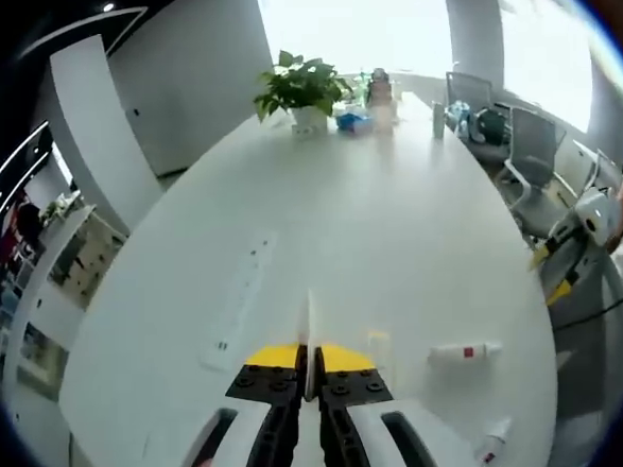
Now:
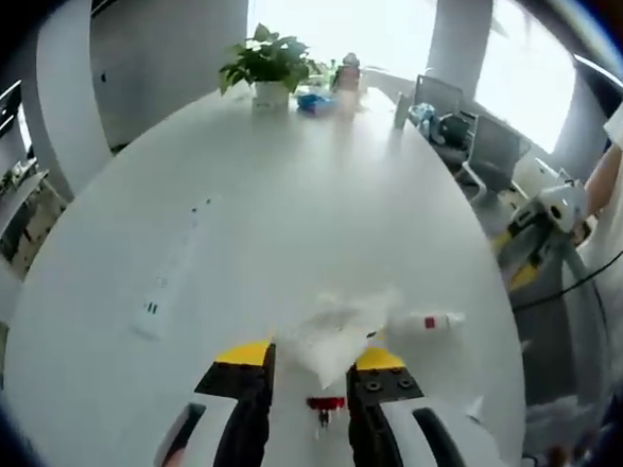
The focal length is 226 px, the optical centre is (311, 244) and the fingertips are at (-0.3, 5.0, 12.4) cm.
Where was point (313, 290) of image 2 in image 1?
[366, 322]
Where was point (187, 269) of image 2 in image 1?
[251, 307]
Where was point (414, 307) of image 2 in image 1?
[456, 336]
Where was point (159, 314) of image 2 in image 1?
[228, 351]
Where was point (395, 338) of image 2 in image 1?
[435, 368]
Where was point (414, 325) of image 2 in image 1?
[454, 355]
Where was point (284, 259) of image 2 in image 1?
[340, 293]
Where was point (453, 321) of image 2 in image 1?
[490, 349]
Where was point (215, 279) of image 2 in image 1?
[278, 316]
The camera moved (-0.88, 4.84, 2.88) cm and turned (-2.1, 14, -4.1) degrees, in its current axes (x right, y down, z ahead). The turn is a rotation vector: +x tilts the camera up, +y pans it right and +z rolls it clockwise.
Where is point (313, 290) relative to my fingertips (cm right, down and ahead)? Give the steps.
Same point in image 1: (366, 322)
Lens distortion: too large to triangulate
Estimated depth ≈ 29.7 cm
Right of the camera ≈ 0.2 cm
Down from the camera ≈ 6.2 cm
From the fingertips = (right, down, depth) − fingertips = (0.2, 6.2, 29.7) − (-0.3, 5.0, 12.4) = (0.5, 1.2, 17.3) cm
Between the fingers? no
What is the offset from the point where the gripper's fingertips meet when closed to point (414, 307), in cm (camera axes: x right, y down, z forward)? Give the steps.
Same point in image 1: (456, 336)
Lens distortion: too large to triangulate
Estimated depth ≈ 28.6 cm
Right of the camera ≈ 14.5 cm
Down from the camera ≈ 8.9 cm
From the fingertips = (right, down, depth) − fingertips = (14.5, 8.9, 28.6) − (-0.3, 5.0, 12.4) = (14.8, 3.9, 16.2) cm
Between the fingers? no
